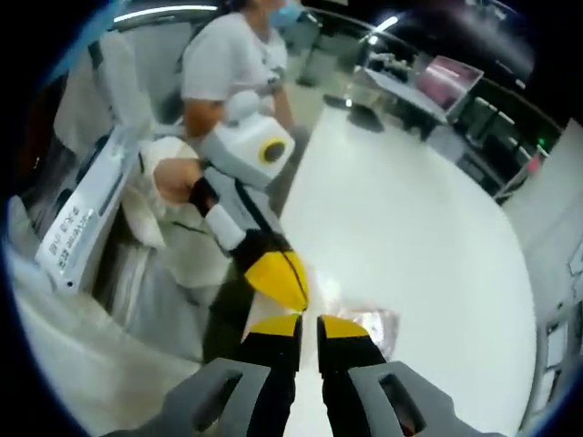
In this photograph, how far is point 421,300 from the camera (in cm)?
20.3

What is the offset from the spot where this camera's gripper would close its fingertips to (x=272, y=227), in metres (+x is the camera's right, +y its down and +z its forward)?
(-0.033, -0.055, 0.015)

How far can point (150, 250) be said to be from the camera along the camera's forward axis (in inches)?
8.45

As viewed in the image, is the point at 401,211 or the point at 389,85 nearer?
the point at 401,211

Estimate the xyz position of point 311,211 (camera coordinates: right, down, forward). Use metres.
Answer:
(0.012, -0.018, 0.233)

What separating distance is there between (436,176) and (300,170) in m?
0.405

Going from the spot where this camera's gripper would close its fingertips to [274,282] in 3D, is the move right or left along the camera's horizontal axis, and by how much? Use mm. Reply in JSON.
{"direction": "left", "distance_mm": 29}

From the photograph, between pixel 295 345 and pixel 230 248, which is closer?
pixel 295 345

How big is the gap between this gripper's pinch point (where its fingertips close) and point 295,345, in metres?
0.053

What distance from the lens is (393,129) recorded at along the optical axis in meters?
0.511

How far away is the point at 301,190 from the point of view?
0.248m

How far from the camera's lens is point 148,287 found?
0.193 m

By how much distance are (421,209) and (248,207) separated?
0.305m

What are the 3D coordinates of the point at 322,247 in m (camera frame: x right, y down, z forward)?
(0.021, 0.022, 0.209)

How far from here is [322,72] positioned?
261.3 centimetres

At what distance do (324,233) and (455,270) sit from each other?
251 mm

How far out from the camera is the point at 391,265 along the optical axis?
0.722ft

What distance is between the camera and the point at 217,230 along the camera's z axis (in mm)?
125

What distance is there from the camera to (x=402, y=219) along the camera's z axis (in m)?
0.273

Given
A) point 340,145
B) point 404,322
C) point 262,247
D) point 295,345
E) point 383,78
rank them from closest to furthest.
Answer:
point 295,345, point 262,247, point 404,322, point 340,145, point 383,78

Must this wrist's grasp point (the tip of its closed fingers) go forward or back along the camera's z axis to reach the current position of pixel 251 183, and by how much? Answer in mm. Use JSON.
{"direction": "forward", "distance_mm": 31}

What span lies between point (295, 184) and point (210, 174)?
132 millimetres

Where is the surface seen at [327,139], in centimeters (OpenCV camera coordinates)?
(4.7, -16.4, 33.8)

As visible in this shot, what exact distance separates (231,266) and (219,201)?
0.255 meters

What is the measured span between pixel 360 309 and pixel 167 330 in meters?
0.255

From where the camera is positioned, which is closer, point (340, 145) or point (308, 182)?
point (308, 182)

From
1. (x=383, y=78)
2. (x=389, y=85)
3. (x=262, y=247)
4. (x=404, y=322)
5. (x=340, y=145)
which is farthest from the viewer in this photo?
(x=383, y=78)
